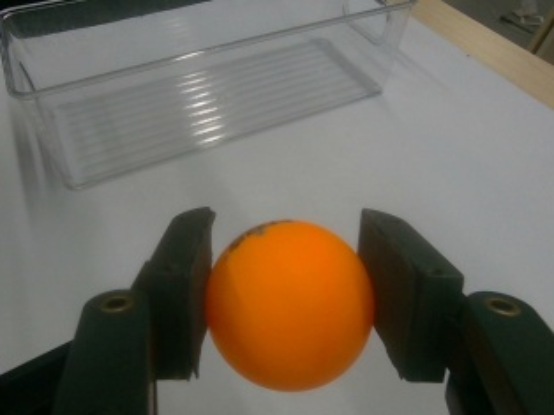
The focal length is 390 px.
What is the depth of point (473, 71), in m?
0.33
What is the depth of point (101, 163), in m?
0.24
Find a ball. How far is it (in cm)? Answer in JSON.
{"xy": [288, 301], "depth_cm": 6.6}
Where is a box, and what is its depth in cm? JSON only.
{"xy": [203, 83], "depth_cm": 23.0}
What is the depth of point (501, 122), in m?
0.29
